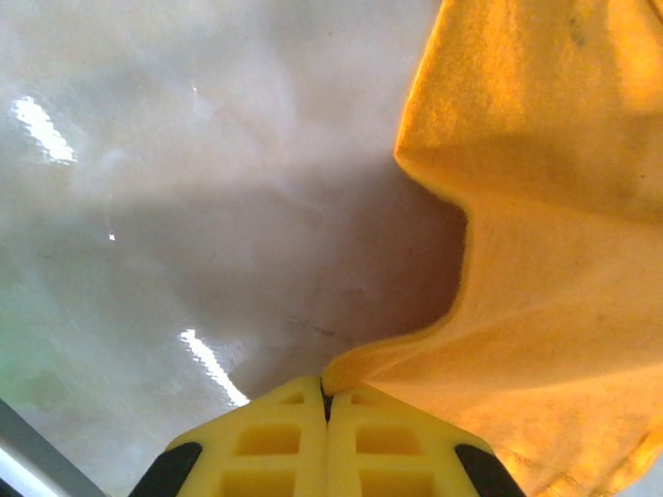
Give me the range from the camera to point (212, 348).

4.2 inches.

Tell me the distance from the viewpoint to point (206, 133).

3.5 inches.

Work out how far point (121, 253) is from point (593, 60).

4.9 inches.

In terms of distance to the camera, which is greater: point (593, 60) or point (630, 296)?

Point (630, 296).

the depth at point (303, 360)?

4.5 inches.

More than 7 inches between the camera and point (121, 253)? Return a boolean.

False

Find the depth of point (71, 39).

3.1 inches.

